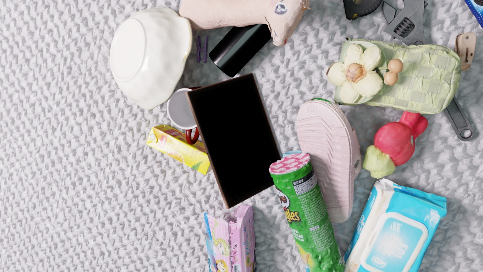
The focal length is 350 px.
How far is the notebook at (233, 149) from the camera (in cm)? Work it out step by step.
Edge pixels: (217, 82), (256, 194)
Physical size ≈ 21.1 cm
Apparent size = √((256 − 217)² + (194 − 82)²) = 119 px
Depth = focal length × physical size / apparent size = 350 × 21.1 / 119 = 62.1 cm
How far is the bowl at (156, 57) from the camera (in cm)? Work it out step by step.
Edge pixels: (150, 8), (150, 109)
Physical size ≈ 18.1 cm
Apparent size = 109 − 8 = 101 px
Depth = focal length × physical size / apparent size = 350 × 18.1 / 101 = 62.7 cm
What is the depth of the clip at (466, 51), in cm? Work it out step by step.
Edge pixels: (465, 32), (464, 71)
Physical size ≈ 6.0 cm
Apparent size = √((465 − 464)² + (71 − 32)²) = 39 px
Depth = focal length × physical size / apparent size = 350 × 6.0 / 39 = 53.8 cm
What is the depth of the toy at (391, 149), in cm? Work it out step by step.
Edge pixels: (412, 112), (374, 178)
Physical size ≈ 12.6 cm
Apparent size = √((412 − 374)² + (178 − 112)²) = 76 px
Depth = focal length × physical size / apparent size = 350 × 12.6 / 76 = 58.0 cm
